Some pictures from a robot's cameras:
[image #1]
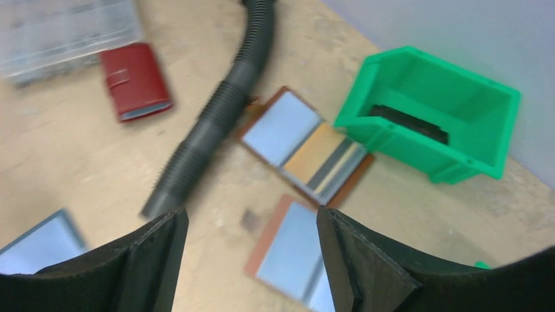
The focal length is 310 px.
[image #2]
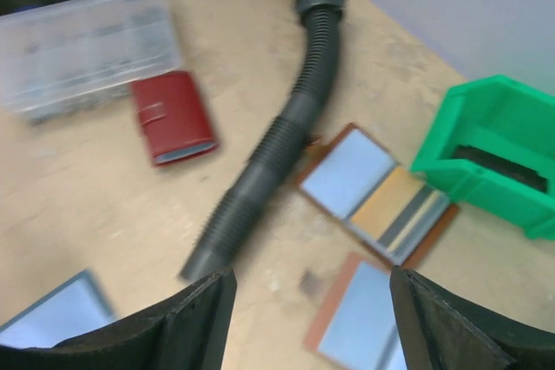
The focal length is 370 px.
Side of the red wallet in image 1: left.
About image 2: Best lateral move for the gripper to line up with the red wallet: left.
